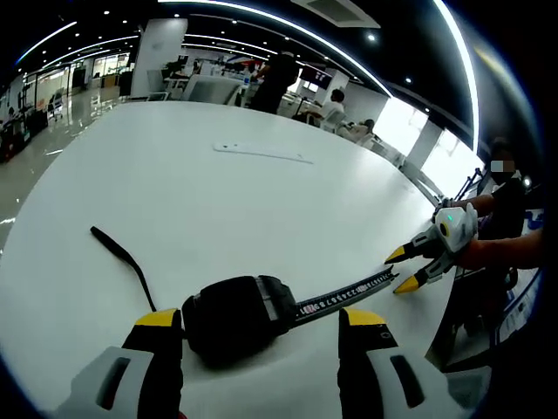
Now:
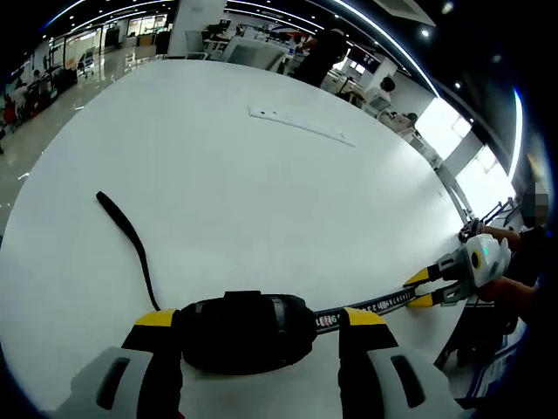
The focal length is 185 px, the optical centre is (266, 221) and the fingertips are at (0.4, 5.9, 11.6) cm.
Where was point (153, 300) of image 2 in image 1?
[154, 309]
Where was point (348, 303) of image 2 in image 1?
[328, 291]
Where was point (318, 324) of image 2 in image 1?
[303, 312]
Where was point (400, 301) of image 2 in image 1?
[379, 283]
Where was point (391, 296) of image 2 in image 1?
[369, 279]
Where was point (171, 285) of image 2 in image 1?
[168, 296]
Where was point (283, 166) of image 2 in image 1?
[251, 191]
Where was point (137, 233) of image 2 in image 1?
[132, 258]
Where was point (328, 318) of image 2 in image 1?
[311, 306]
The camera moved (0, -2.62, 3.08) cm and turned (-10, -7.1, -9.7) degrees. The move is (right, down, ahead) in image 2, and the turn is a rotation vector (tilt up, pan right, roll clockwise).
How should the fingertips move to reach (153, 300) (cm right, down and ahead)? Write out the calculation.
Match in image 1: (154, 309)
Lens distortion: significant, but it mostly cancels in the depth
Corrected for the turn = (154, 309) rotated by (10, 7.1, 9.7) degrees = (179, 252)
Shift in y = 252 - 300 = -48 px
Pixels from centre = 252 - 221 = 31 px
Depth = (focal length × move down - pixels from centre × move ahead) / shift = (185 × (-2.62) - 31 × 3.08) / (-48) = (-484.7 - 95.48) / (-48) = -580.18 / (-48) = 12.1 cm
Right of the camera ≈ -9.2 cm
Down from the camera ≈ 6.5 cm
Offset = (right, down, depth) - fingertips = (-9.2, 6.5, 12.1) - (0.4, 5.9, 11.6) = (-9.6, 0.6, 0.5) cm
Between the fingers? no
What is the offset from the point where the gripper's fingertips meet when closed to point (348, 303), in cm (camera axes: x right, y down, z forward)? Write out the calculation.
Match in image 1: (328, 291)
Lens distortion: too large to triangulate
Depth ≈ 20.0 cm
Right of the camera ≈ 10.3 cm
Down from the camera ≈ 10.3 cm
Offset = (right, down, depth) - fingertips = (10.3, 10.3, 20.0) - (0.4, 5.9, 11.6) = (9.9, 4.4, 8.4) cm
Between the fingers? no
